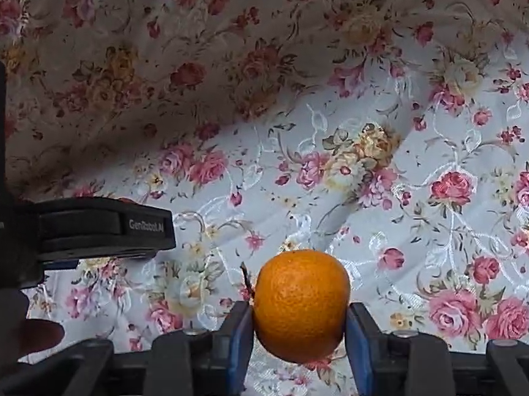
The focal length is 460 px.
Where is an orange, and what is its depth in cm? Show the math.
Location: (301, 288)
Opposite edges: (290, 361), (309, 250)
Size in the image = sqrt((309 - 290)^2 + (361 - 250)^2) = 113 px
True size ≈ 3.6 cm
Depth = focal length * true size / size in the image = 460 * 3.6 / 113 = 14.7 cm
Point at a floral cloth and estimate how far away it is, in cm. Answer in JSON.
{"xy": [427, 45], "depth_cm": 30.4}
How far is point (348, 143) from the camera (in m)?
0.300
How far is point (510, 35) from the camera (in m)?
0.316
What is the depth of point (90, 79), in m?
0.291
